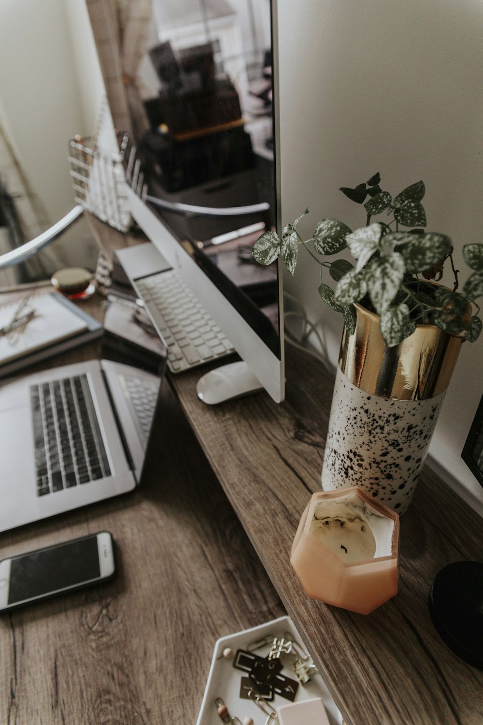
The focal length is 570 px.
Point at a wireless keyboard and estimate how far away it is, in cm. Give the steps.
Position in the image: (182, 322)
Opposite edges: (150, 276), (208, 360)
Apparent size = √((208 - 150)² + (360 - 276)²) = 102 px
Physical size ≈ 16.1 cm
Depth = focal length × physical size / apparent size = 570 × 16.1 / 102 = 90.0 cm
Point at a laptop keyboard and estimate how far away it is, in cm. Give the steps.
Position in the image: (66, 436)
Opposite edges: (62, 379), (70, 486)
Apparent size = √((70 - 62)² + (486 - 379)²) = 107 px
Physical size ≈ 16.4 cm
Depth = focal length × physical size / apparent size = 570 × 16.4 / 107 = 87.4 cm
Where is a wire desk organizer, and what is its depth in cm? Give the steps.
Position in the image: (100, 182)
Opposite edges: (77, 137), (124, 231)
Apparent size = √((124 - 77)² + (231 - 137)²) = 105 px
Physical size ≈ 23.2 cm
Depth = focal length × physical size / apparent size = 570 × 23.2 / 105 = 125.9 cm
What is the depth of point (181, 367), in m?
0.819
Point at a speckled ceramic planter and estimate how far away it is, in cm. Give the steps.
Position in the image: (385, 409)
Opposite edges: (366, 490), (419, 326)
Apparent size = √((419 - 366)² + (490 - 326)²) = 172 px
Physical size ≈ 15.6 cm
Depth = focal length × physical size / apparent size = 570 × 15.6 / 172 = 51.7 cm
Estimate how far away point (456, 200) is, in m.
0.557
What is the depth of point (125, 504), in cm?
79.2
